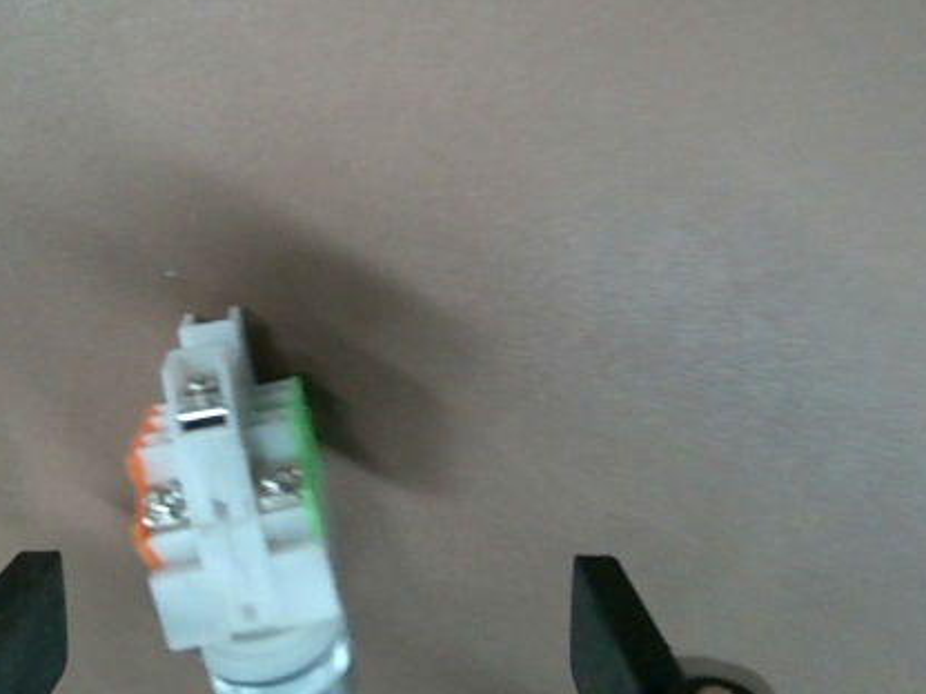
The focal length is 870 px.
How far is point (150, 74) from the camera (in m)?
0.160
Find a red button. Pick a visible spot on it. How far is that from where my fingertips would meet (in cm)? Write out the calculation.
Where the fingertips would meet: at (317, 602), depth ≈ 16.4 cm
Red button: at (239, 554), depth ≈ 14.3 cm
Forward = object depth − fingertip depth = 14.3 − 16.4 = -2.1 cm
Right of the fingertips ≈ -1.2 cm
Down from the fingertips ≈ -1.6 cm
Straight-line distance = √(forward² + right² + down²) = √((-2.1)² + (-1.2)² + (-1.6)²) = 2.9 cm
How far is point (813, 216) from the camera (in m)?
0.177
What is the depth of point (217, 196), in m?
0.166
